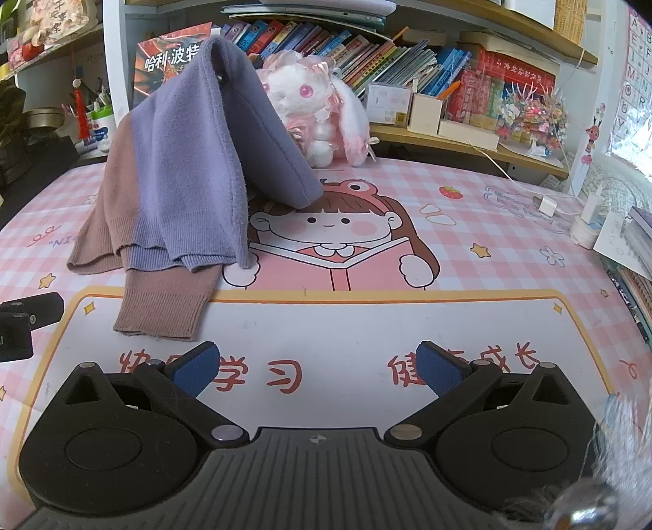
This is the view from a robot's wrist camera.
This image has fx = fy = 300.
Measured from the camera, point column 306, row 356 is 20 centimetres away.
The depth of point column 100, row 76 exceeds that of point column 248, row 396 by 35 centimetres.
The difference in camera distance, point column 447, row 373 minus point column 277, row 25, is -31 centimetres.
